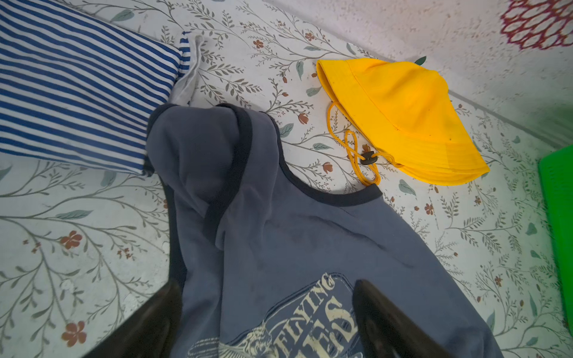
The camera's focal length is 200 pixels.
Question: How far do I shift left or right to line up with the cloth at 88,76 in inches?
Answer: 6.9 left

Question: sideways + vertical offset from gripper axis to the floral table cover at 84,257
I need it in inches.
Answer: 6.8 left; 2.3 down

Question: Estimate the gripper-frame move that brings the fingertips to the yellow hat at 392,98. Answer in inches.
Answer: 7.3 right; 2.1 up; 10.0 forward

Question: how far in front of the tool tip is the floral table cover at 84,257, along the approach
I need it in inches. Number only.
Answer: 3.0

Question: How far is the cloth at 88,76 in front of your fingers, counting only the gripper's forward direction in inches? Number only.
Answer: 6.2

